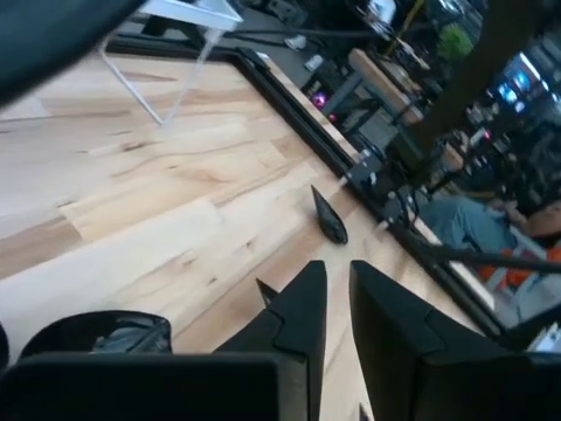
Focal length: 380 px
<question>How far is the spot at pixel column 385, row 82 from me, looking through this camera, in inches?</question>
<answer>roughly 71.5 inches</answer>
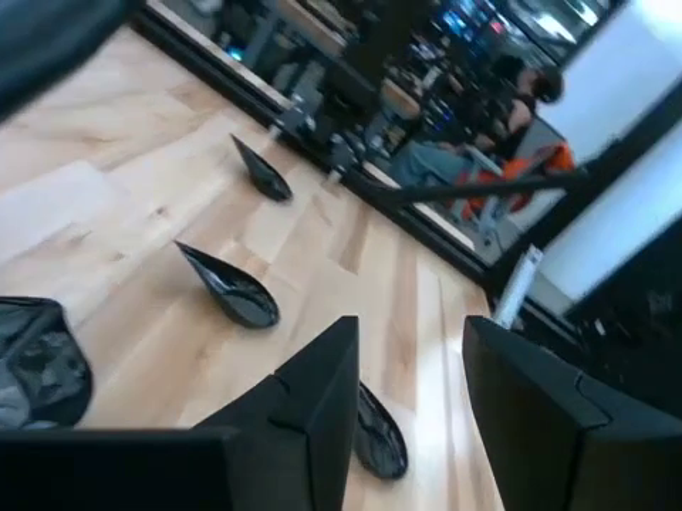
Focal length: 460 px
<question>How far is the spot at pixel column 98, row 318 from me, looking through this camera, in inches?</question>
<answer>roughly 11.6 inches</answer>
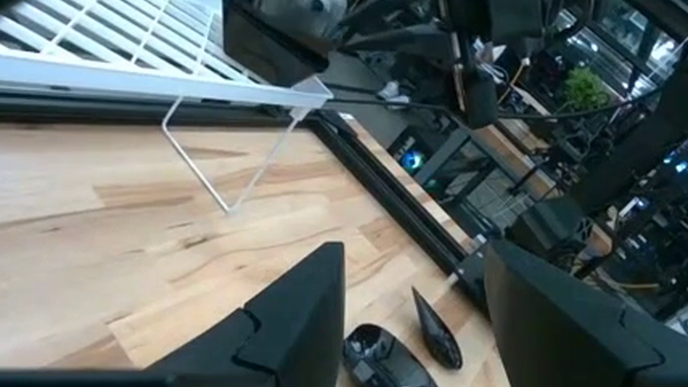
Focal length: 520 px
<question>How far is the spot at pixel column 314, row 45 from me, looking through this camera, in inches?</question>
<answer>roughly 15.8 inches</answer>
